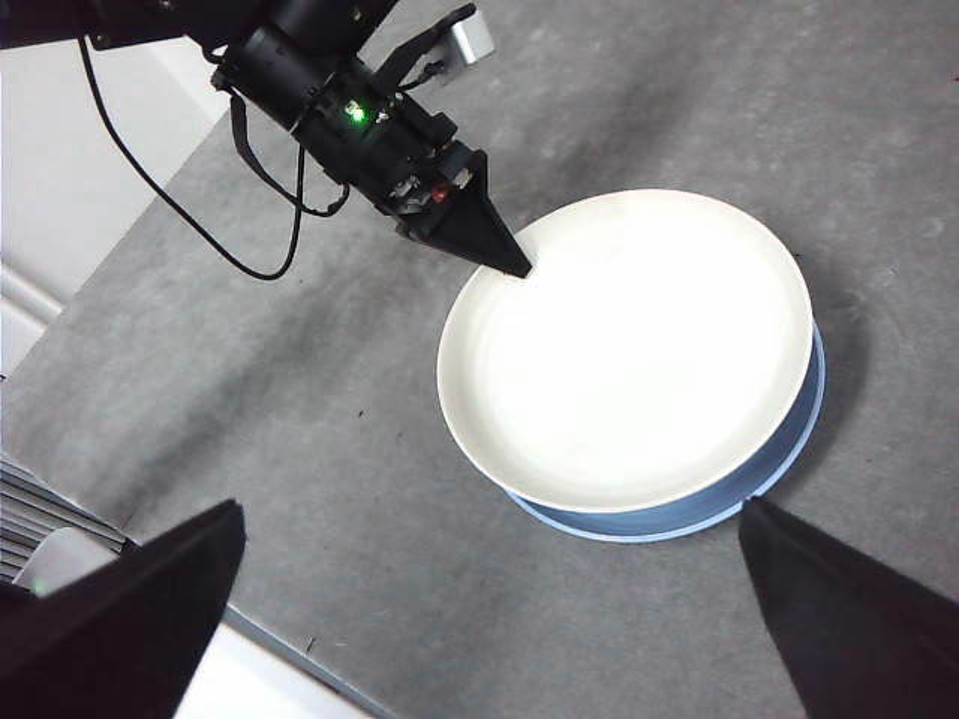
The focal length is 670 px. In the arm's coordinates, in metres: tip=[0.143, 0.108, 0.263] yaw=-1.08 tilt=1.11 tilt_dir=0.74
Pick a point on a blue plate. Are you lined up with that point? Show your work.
Blue plate: pixel (700, 510)
Going straight down, the gripper lands: below the picture
Offset right in the picture ≈ 0.008 m
Offset up in the picture ≈ 0.096 m
Picture right, in the arm's axes = (cos(yaw), sin(yaw)) = (cos(-1.08), sin(-1.08)) = (0.471, -0.882)
Picture up, in the arm's axes = (-sin(yaw), cos(yaw)) = (0.882, 0.471)
Move = offset right × picture right + offset up × picture up = 0.008 × (0.471, -0.882) + 0.096 × (0.882, 0.471) = (0.088, 0.038) m
Target = tip + move = (0.143, 0.108) + (0.088, 0.038) = (0.231, 0.146) m
Distance to move = √(0.088² + 0.038²) = 0.096 m
Lined up (within 0.02 m)? 0.096 ≥ 0.02, so no
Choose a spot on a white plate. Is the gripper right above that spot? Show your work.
White plate: pixel (610, 381)
Going straight down, the gripper lands: below the picture
Offset right in the picture ≈ -0.026 m
Offset up in the picture ≈ 0.182 m
Picture right, in the arm's axes = (cos(yaw), sin(yaw)) = (cos(-1.08), sin(-1.08)) = (0.471, -0.882)
Picture up, in the arm's axes = (-sin(yaw), cos(yaw)) = (0.882, 0.471)
Move = offset right × picture right + offset up × picture up = -0.026 × (0.471, -0.882) + 0.182 × (0.882, 0.471) = (0.148, 0.109) m
Target = tip + move = (0.143, 0.108) + (0.148, 0.109) = (0.291, 0.217) m
Distance to move = √(0.148² + 0.109²) = 0.184 m
Lined up (within 0.02 m)? 0.184 ≥ 0.02, so no
